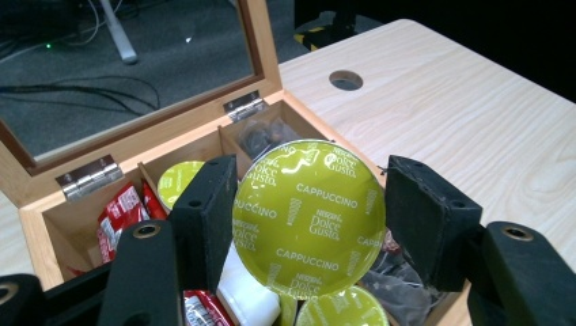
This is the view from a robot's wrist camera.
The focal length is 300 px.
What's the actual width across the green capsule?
about 46mm

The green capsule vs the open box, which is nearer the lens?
the green capsule

